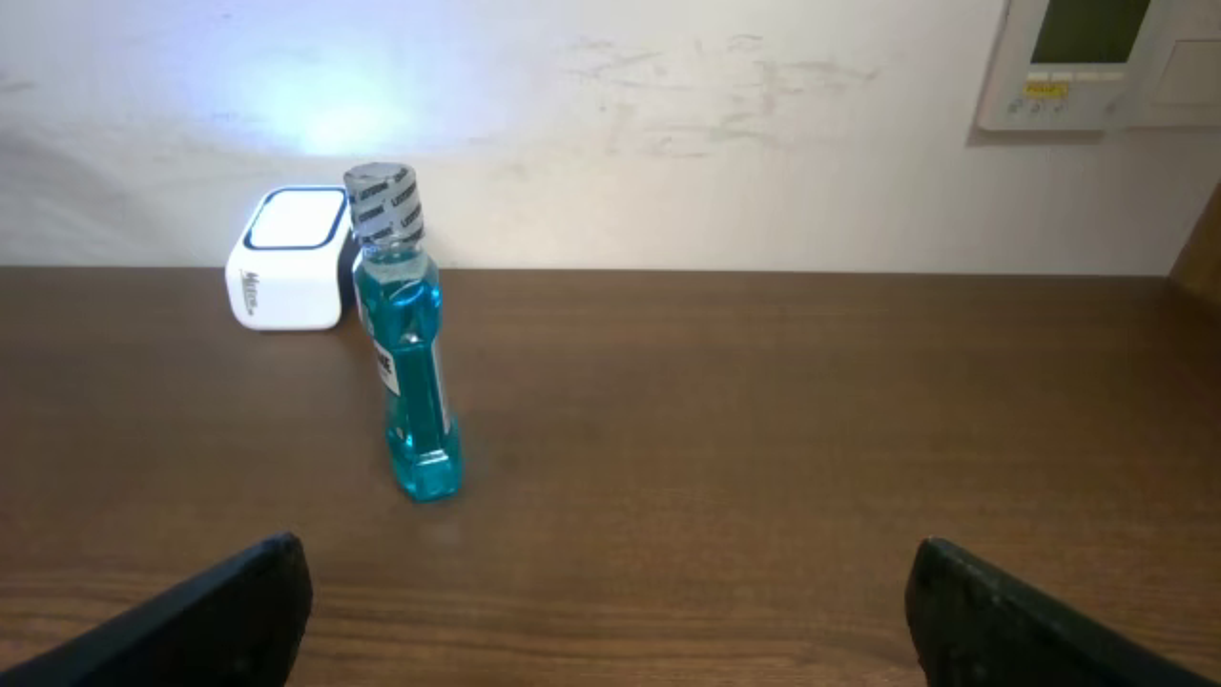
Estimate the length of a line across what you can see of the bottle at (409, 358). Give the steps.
Physical span ≈ 17.7 cm
Endpoints: (377, 162), (433, 499)
Span in the image = √((433 - 377)² + (499 - 162)²) = 342 px
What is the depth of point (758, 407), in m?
0.42
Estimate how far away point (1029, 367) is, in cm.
46.8
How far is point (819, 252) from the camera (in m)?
0.62
